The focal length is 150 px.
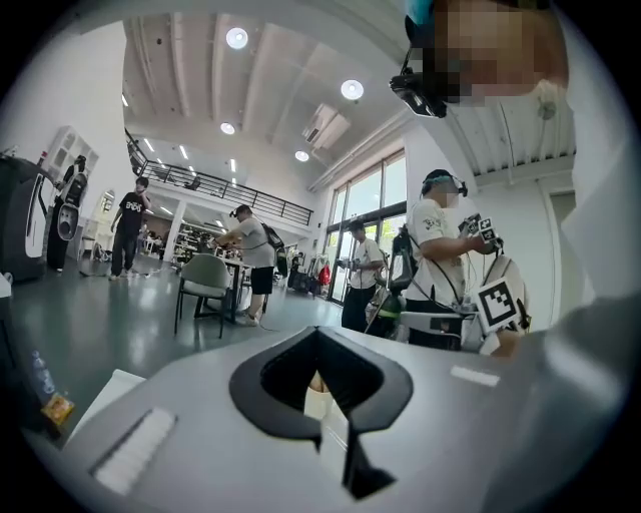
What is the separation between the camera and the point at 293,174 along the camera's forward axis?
6565 millimetres

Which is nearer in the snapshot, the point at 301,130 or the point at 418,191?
the point at 418,191

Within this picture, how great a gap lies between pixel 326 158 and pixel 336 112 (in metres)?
2.060

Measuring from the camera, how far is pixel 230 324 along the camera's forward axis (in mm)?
1588

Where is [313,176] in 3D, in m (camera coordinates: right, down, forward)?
(-0.053, -3.717, 6.880)

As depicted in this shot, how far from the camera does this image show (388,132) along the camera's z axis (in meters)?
3.291

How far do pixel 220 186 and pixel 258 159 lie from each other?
2.025 m

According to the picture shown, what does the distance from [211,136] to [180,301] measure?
7.174m

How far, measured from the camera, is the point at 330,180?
600.6 cm

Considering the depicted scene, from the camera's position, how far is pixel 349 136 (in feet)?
14.384

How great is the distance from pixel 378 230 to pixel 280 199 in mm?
4427

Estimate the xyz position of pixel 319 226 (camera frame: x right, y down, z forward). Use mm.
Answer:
(198, -1074, 6079)

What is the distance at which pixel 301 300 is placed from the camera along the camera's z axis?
4129mm

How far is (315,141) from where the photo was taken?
14.925ft

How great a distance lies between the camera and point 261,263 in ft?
5.947

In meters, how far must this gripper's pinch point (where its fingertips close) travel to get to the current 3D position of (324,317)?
3.043

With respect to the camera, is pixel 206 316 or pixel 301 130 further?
pixel 301 130

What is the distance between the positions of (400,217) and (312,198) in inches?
188.35

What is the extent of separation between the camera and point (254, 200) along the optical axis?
5.811 meters

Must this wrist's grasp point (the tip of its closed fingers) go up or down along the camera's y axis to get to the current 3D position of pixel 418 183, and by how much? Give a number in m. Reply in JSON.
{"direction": "up", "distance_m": 1.461}

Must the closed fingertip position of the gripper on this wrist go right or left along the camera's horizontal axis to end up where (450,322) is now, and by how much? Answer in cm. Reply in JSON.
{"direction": "right", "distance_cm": 19.9}

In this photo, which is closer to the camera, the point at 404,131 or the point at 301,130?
the point at 404,131

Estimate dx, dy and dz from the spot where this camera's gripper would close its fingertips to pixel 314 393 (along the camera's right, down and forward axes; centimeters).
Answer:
(-0.8, 27.9, 17.3)

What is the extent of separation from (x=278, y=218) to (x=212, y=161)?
14.208 feet

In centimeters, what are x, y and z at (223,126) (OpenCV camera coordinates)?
(-304.6, -423.7, 370.2)

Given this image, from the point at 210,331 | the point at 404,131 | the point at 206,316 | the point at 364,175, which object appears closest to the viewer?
the point at 210,331

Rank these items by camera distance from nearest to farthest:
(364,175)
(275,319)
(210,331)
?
(210,331), (275,319), (364,175)
